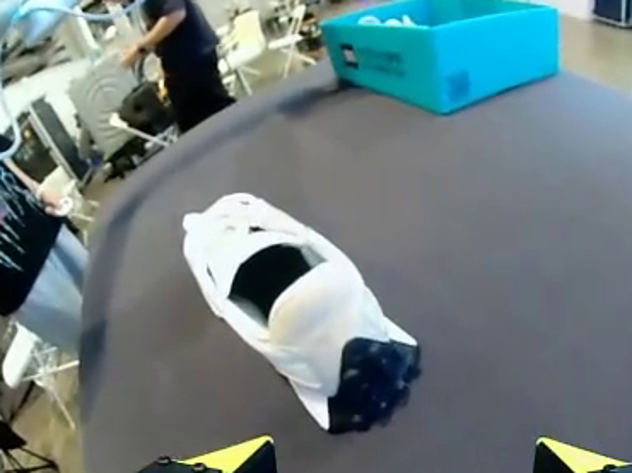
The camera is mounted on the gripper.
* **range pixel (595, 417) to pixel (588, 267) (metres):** 0.136
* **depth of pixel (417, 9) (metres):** 0.735
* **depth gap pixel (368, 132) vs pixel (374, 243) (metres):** 0.174
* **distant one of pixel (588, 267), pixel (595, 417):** pixel (588, 267)
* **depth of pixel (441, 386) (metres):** 0.225
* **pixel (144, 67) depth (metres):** 2.712
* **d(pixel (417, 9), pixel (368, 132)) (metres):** 0.481
